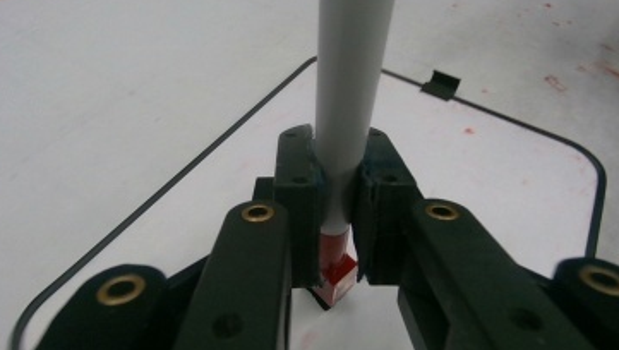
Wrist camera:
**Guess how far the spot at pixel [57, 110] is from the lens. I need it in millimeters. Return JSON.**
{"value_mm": 191}

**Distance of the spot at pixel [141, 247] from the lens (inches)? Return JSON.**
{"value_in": 5.5}

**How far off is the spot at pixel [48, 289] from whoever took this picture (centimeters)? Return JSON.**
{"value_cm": 12.9}

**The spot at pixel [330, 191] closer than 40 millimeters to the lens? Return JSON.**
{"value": false}

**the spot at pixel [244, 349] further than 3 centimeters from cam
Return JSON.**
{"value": true}

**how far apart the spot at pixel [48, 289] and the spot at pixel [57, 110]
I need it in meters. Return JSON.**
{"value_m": 0.103}

